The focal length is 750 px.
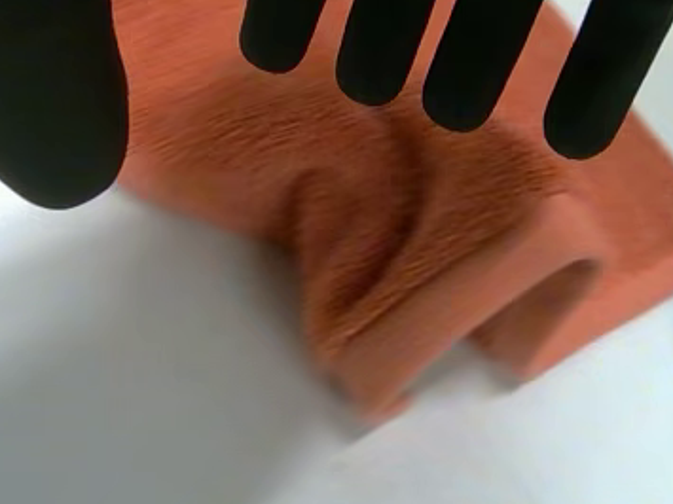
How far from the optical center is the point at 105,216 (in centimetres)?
20.0

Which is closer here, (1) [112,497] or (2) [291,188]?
(1) [112,497]

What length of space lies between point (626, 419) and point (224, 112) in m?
0.172

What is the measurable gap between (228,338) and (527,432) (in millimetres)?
101

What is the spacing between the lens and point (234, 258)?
0.214 m

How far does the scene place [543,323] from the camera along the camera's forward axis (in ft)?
0.769

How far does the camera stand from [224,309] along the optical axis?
0.204 metres

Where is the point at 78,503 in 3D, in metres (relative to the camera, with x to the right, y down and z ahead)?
(-0.055, 0.053, 0.162)

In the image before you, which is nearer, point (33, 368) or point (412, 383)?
point (33, 368)

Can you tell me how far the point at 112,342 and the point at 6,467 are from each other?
37 millimetres

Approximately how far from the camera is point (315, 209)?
0.216 metres

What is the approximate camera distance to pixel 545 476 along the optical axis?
0.231 metres

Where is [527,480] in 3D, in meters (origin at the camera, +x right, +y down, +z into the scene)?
(0.057, 0.067, 0.227)

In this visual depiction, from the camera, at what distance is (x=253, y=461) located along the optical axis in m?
0.187

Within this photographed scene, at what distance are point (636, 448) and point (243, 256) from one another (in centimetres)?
15.0

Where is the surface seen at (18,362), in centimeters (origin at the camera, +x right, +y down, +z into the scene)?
(-7.2, 2.5, 16.9)

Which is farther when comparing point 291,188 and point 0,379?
point 291,188

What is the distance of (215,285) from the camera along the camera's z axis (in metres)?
0.207

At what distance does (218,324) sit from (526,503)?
0.103 m

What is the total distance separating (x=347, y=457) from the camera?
20.0 cm

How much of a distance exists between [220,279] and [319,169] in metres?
0.043
